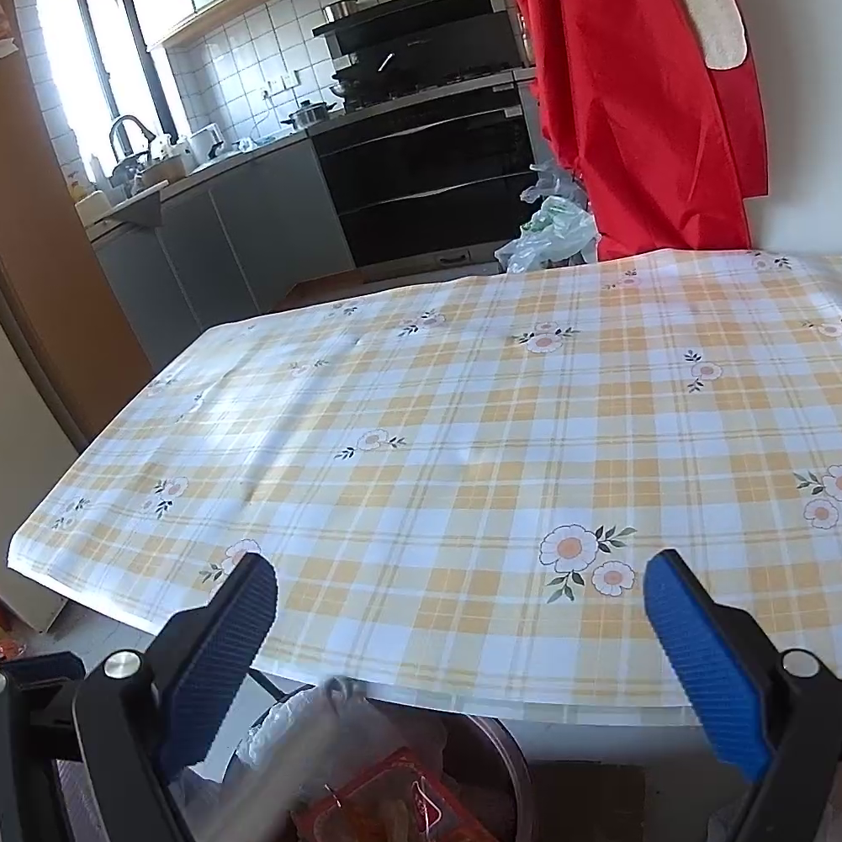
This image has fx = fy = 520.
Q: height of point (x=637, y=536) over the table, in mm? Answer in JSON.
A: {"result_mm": 0}
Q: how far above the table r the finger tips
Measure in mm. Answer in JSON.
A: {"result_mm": 172}
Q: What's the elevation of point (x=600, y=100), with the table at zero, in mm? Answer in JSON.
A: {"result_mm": 228}
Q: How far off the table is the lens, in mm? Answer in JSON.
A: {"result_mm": 276}
